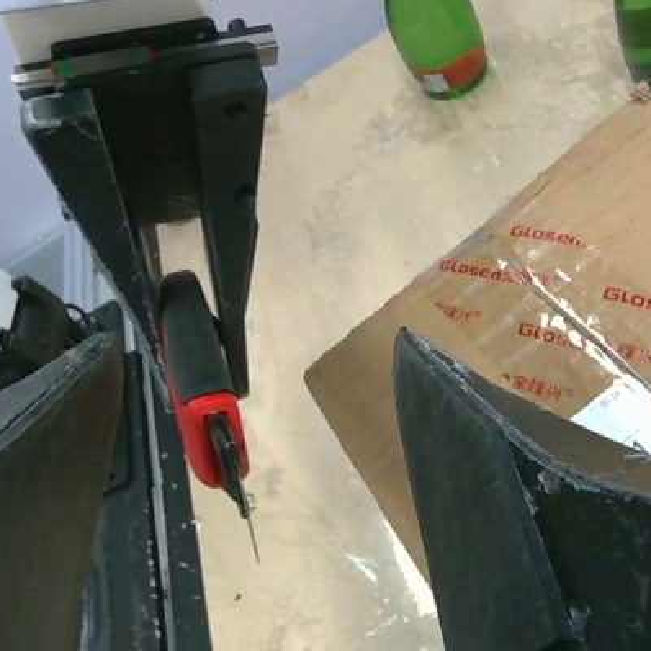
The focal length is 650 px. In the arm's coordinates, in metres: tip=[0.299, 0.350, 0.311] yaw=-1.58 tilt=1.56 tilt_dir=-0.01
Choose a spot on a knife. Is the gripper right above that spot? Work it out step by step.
Knife: pixel (198, 390)
Spot straight below the gripper: (529, 598)
Gap right in the picture ≈ -0.022 m
Gap up in the picture ≈ 0.000 m
Picture right, in the arm's axes = (cos(yaw), sin(yaw)) = (cos(-1.58), sin(-1.58)) = (-0.009, -1.000)
Picture up, in the arm's axes = (-sin(yaw), cos(yaw)) = (1.000, -0.009)
Move = gap right × picture right + gap up × picture up = -0.022 × (-0.009, -1.000) + 0.000 × (1.000, -0.009) = (0.000, 0.022) m
New position = tip + move = (0.299, 0.350) + (0.000, 0.022) = (0.299, 0.372) m
Distance to move = √(0.000² + 0.022²) = 0.022 m
Lined up (within 0.02 m)? 0.022 ≥ 0.02, so no
